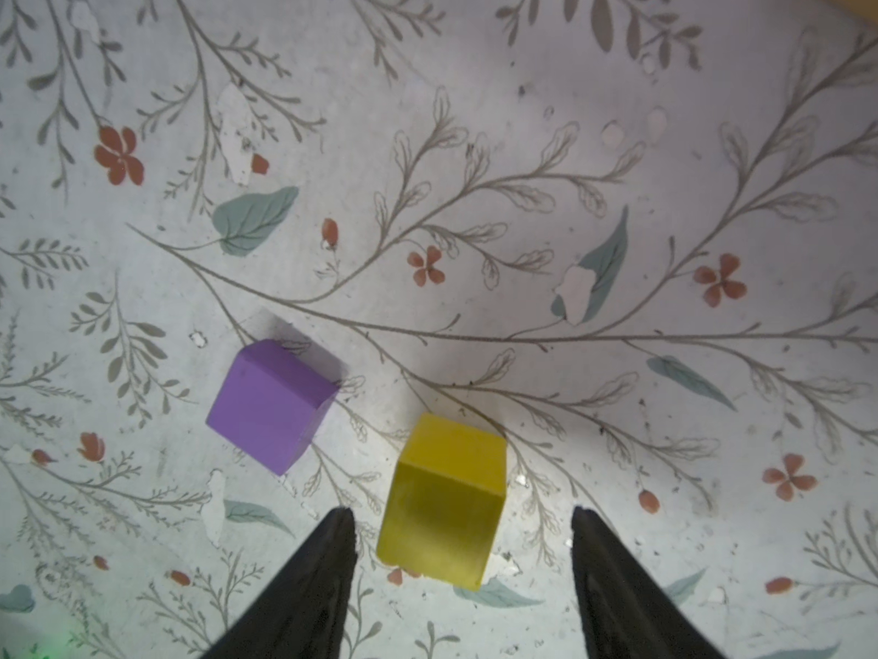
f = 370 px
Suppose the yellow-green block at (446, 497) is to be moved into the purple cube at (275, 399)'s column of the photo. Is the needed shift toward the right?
no
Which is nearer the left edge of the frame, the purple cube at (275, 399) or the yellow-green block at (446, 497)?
the purple cube
